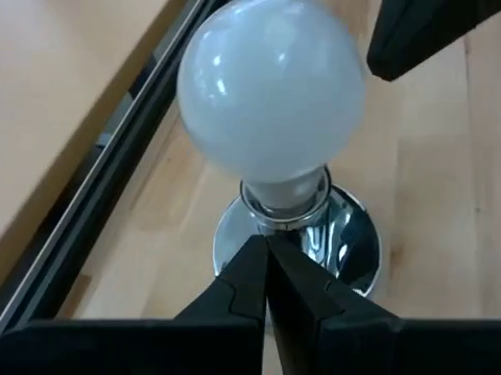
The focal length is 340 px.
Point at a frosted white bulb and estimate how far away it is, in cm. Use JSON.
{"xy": [271, 74], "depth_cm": 9.1}
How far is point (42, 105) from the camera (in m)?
0.341
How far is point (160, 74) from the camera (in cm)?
31.5
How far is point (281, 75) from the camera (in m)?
0.091
